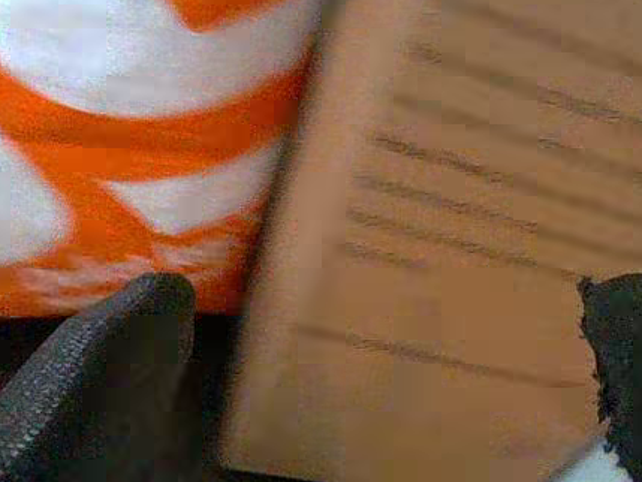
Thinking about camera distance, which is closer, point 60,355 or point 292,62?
point 60,355

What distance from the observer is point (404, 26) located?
16.0 cm

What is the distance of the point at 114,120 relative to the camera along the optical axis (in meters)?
0.23

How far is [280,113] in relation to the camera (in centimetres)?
25.1

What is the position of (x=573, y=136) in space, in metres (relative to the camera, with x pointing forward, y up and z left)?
(0.171, 0.030, -0.073)

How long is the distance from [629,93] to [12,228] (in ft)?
0.80

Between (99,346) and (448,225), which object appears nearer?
(99,346)

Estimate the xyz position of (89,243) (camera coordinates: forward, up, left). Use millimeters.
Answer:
(274, -1, 104)

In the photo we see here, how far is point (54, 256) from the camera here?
0.28 metres

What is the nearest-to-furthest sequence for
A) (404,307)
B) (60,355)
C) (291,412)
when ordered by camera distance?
(60,355) → (404,307) → (291,412)

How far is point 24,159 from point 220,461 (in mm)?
172

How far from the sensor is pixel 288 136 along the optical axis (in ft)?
0.86

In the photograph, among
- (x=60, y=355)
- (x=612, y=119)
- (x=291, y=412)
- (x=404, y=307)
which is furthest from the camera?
(x=291, y=412)

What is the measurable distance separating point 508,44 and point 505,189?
0.04 m

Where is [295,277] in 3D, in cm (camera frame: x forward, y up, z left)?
(23.0, -1.4, 1.0)

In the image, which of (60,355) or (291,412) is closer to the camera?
(60,355)

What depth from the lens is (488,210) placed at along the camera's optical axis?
0.19m

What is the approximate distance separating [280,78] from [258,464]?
18.3 cm

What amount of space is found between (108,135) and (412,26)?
136 mm

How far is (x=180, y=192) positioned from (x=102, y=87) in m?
0.06

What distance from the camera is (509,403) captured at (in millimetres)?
253

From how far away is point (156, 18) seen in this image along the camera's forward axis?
0.21 metres

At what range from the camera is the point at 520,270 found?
203mm
